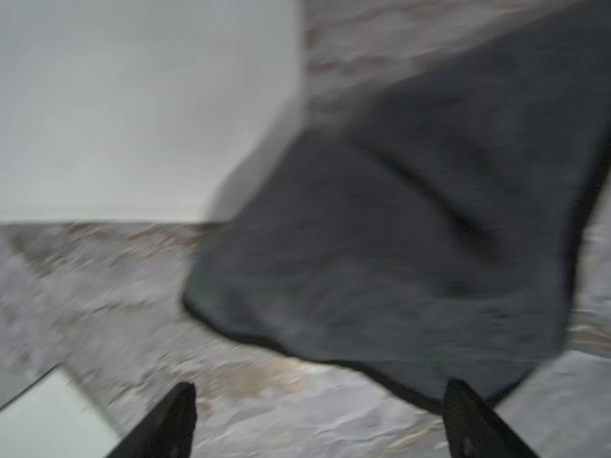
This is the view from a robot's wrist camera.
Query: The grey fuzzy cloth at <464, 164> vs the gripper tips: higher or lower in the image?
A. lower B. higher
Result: B.
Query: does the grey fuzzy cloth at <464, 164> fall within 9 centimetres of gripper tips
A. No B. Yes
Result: A.
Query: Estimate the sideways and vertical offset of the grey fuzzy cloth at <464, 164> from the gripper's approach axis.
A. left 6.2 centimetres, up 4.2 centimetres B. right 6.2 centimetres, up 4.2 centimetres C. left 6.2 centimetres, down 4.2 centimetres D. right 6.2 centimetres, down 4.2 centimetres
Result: B.
